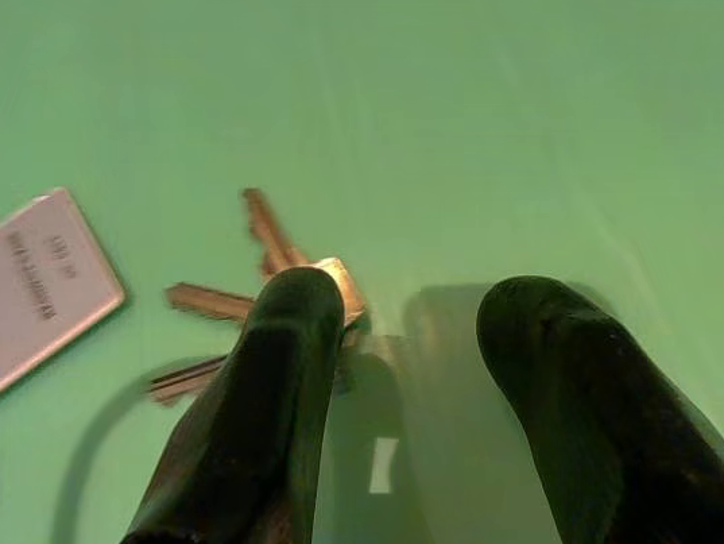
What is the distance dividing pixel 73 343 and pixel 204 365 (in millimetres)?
37

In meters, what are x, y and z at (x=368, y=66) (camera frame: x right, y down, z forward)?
(0.002, -0.062, 0.164)

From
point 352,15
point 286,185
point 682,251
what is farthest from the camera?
point 352,15

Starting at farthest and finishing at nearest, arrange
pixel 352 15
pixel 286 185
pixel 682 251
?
pixel 352 15 > pixel 286 185 > pixel 682 251

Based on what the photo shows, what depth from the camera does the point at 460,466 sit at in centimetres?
11.1

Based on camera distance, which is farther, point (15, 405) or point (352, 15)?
point (352, 15)

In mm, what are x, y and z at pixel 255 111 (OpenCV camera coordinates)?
(-32, -48, 164)

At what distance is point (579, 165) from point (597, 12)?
0.06 m

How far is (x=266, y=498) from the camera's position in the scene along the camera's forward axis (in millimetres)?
59

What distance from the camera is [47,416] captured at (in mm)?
134

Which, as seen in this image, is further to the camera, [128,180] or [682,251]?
[128,180]

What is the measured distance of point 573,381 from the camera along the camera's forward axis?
7.0cm

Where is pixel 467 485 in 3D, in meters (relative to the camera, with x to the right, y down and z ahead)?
(0.021, 0.043, 0.109)

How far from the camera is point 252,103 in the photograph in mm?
165

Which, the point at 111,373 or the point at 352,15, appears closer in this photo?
the point at 111,373

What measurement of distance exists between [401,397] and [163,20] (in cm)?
15.4

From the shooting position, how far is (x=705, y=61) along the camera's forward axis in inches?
5.69

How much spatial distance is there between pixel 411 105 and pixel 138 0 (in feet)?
0.38

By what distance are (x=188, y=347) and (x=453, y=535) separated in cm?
7.4

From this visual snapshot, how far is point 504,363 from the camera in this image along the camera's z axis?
0.11m

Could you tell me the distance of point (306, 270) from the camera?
111mm

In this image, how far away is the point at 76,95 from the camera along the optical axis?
0.18m

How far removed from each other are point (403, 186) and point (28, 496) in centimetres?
11.5
